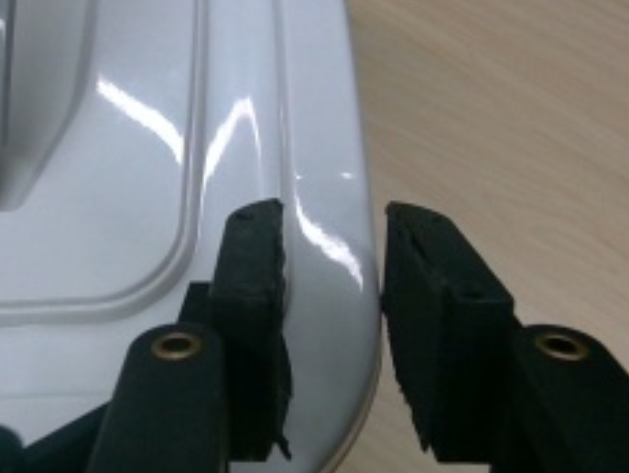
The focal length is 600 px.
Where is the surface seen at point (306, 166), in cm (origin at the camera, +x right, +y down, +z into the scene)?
(-0.2, -1.5, 12.4)

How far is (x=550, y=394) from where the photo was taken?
0.063 metres

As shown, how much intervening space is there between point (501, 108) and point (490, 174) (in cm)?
4.2

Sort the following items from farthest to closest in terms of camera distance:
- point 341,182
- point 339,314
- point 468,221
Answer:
point 468,221 → point 341,182 → point 339,314

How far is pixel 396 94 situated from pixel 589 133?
0.312 ft

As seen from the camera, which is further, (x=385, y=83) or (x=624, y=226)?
(x=385, y=83)

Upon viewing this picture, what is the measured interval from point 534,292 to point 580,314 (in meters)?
0.020

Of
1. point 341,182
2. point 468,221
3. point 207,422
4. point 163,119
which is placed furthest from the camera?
point 468,221

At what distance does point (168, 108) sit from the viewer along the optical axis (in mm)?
161

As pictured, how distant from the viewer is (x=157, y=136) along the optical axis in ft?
0.511

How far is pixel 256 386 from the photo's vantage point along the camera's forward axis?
0.078 m

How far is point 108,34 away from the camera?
171 mm

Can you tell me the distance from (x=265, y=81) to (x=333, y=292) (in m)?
0.078

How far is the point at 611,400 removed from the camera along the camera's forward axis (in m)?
0.063

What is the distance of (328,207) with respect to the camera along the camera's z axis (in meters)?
0.117

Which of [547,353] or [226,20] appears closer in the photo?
[547,353]

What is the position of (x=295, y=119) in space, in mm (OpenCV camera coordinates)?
(-4, -26, 133)

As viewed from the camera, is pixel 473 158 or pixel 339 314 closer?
pixel 339 314

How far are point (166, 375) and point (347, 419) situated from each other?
0.127 ft

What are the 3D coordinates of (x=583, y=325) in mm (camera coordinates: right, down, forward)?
(109, 36, 250)

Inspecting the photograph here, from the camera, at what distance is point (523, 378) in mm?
68

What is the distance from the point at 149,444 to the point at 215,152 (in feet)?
0.345

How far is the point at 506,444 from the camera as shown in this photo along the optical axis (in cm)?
7.5
